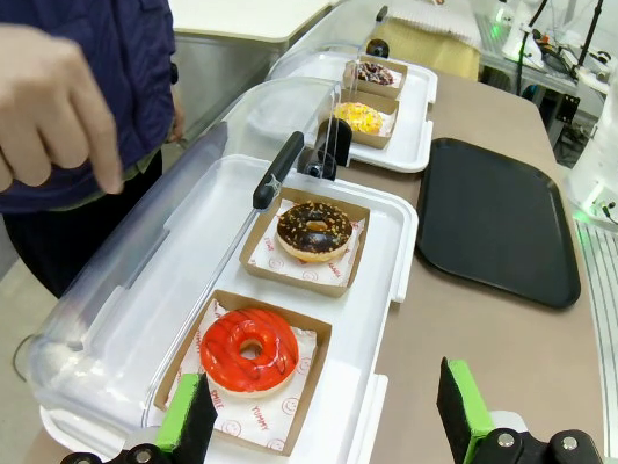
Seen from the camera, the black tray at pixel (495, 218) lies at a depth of 62.2 cm.
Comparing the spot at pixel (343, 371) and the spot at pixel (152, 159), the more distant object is the spot at pixel (152, 159).
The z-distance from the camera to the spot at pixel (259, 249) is 51.6 cm.
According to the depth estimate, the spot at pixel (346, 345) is 43.6 cm from the camera.
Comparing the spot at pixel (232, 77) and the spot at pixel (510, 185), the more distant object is the spot at pixel (232, 77).
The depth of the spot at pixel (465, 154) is 73.9 cm.
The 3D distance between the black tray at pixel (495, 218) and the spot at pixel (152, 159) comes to 60.2 cm.
